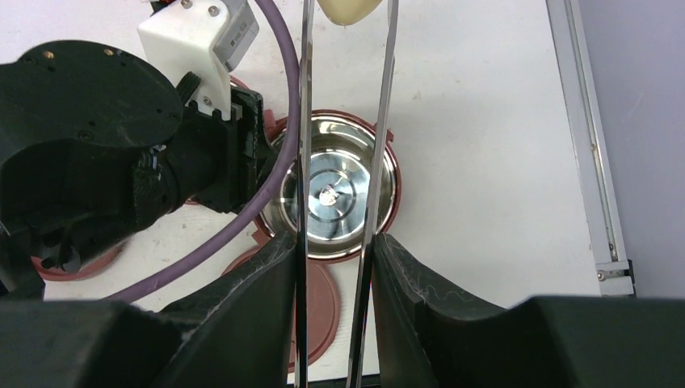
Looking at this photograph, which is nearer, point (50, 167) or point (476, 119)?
point (50, 167)

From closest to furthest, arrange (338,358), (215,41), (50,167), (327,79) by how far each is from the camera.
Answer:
(50,167)
(215,41)
(338,358)
(327,79)

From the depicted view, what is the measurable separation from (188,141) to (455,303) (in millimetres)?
208

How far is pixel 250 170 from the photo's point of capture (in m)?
0.267

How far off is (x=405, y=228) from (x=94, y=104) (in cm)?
33.9

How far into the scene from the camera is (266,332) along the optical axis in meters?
0.085

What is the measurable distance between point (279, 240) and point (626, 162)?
0.479 meters

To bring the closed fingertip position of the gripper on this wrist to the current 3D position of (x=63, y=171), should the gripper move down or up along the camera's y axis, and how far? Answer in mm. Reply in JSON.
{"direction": "up", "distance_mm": 27}

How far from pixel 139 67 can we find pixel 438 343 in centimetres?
16.3

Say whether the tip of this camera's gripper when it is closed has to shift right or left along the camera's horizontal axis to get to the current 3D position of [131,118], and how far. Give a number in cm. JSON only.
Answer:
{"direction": "left", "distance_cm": 8.1}

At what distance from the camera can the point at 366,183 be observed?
389 mm

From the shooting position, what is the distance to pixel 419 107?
0.430m

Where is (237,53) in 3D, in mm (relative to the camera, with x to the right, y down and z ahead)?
(-65, -88, 221)

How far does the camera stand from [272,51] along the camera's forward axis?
17.31 inches

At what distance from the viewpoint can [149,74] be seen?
0.154 m

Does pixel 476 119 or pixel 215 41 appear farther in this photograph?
pixel 476 119

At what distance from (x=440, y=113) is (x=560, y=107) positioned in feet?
0.484

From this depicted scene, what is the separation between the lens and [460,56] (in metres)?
0.436

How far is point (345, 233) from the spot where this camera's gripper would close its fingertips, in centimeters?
23.7

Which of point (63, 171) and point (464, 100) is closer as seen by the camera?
point (63, 171)

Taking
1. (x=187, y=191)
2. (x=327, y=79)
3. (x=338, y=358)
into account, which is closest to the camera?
(x=187, y=191)

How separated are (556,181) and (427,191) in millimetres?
156

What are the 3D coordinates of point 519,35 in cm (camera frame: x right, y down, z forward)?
(22.7, -19.9, 43.8)

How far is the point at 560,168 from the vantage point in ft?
1.376

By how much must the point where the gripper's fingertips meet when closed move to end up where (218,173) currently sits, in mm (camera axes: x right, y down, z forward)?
(-85, -33, 105)

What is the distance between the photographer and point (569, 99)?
43.7cm

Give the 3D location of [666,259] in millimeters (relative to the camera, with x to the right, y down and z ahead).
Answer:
(369, 74, 392)
